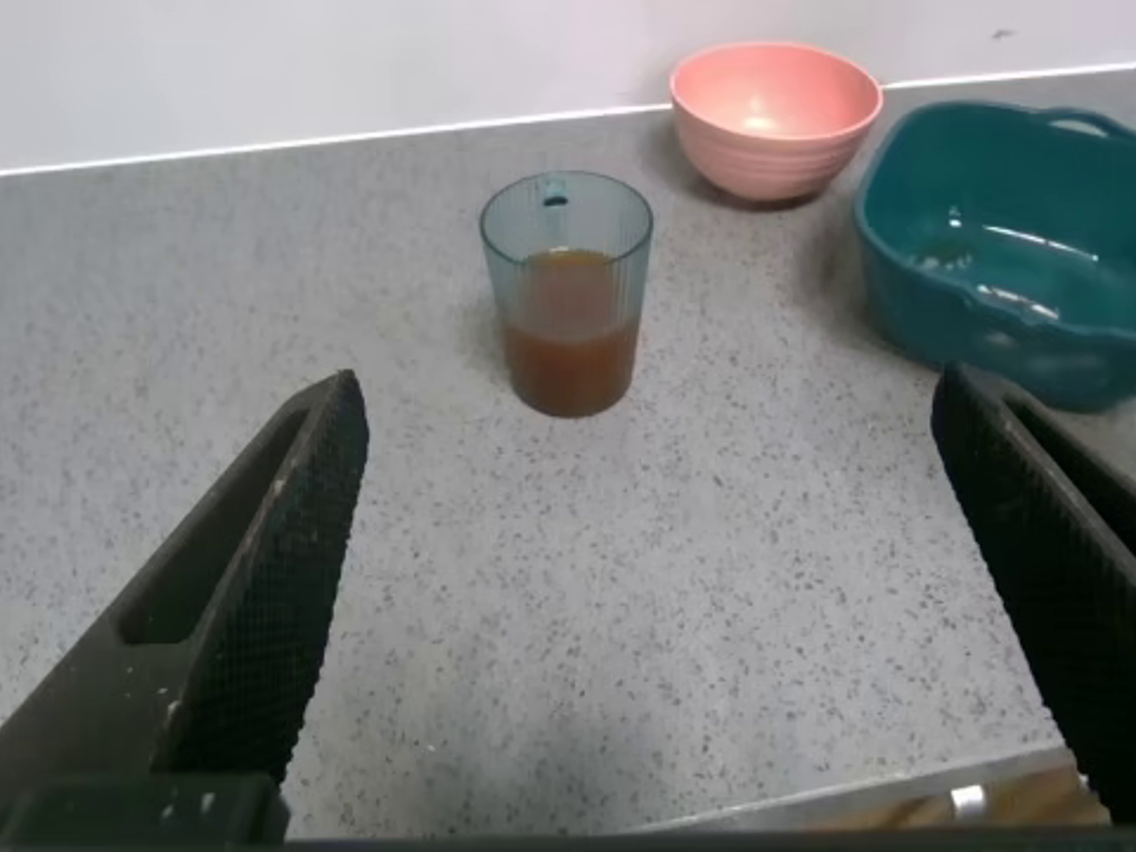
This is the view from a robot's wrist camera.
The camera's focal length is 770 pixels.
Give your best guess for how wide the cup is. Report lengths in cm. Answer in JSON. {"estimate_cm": 7.5}
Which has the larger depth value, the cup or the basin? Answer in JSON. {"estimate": "basin"}
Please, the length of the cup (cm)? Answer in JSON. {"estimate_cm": 13.0}
